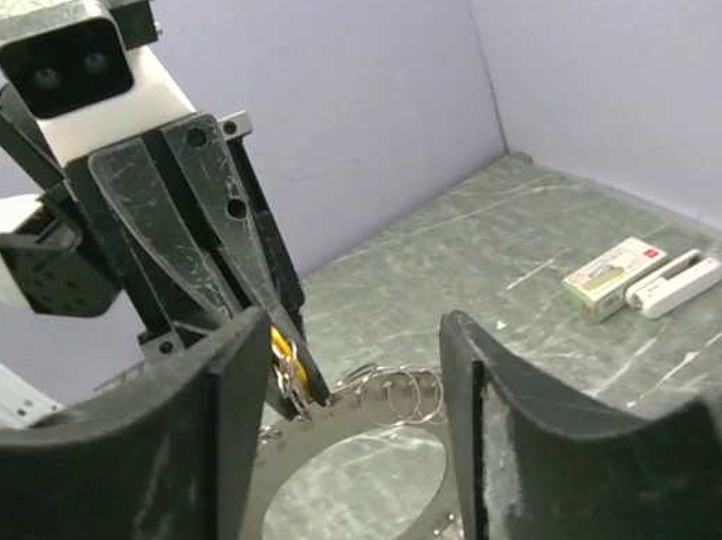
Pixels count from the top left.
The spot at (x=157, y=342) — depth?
246 millimetres or so.
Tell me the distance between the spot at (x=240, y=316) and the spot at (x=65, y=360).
I get 823 millimetres.
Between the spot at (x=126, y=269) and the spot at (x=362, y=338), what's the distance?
Close to 537 millimetres.
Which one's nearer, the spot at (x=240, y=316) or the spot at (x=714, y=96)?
the spot at (x=240, y=316)
